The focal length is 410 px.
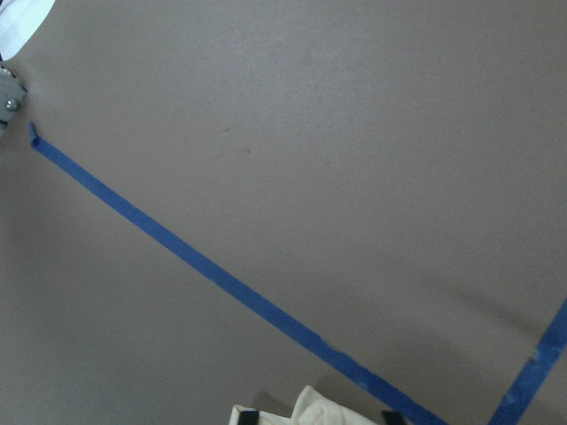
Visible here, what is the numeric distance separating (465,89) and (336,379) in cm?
16.7

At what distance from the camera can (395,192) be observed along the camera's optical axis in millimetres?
220

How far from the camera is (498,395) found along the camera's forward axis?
0.191 metres

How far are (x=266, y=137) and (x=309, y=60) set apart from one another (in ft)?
0.173

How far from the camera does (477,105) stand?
0.696 ft

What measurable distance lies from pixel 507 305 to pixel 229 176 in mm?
166

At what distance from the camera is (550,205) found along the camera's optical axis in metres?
0.196

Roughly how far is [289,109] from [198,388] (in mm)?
174

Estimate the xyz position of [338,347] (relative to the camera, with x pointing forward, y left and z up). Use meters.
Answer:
(0.217, -0.029, -0.072)

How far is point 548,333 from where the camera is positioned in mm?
189

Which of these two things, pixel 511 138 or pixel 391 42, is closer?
pixel 511 138

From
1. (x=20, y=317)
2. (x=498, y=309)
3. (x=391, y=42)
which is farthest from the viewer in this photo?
(x=20, y=317)

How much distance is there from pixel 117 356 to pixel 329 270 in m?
0.149

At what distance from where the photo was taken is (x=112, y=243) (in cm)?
27.4

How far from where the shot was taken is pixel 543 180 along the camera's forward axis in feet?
0.650

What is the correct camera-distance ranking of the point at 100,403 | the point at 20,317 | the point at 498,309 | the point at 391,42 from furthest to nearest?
the point at 20,317, the point at 100,403, the point at 391,42, the point at 498,309

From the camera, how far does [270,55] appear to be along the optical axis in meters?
0.255

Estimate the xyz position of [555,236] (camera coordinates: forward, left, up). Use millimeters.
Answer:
(193, -128, -12)

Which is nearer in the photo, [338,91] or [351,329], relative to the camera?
[351,329]

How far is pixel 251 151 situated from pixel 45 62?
194 mm

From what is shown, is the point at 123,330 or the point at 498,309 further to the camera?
the point at 123,330

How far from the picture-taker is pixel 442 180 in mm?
213

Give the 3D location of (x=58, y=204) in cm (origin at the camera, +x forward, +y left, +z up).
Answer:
(29.4, 16.2, 0.5)
